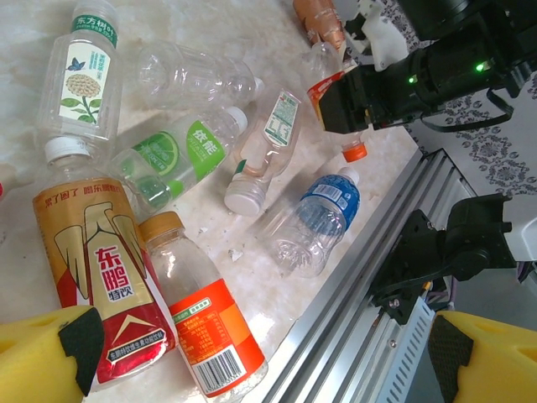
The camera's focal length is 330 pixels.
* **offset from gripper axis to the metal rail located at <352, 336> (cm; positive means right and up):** +10.6, -24.6
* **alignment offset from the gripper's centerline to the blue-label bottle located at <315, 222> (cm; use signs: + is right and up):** +5.8, -11.8
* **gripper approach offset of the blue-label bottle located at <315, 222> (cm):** 27.0
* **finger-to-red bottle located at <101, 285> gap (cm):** 16.3
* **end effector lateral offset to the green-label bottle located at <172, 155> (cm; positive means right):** -8.1
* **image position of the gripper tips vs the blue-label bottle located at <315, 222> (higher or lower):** lower
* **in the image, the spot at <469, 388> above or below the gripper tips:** below
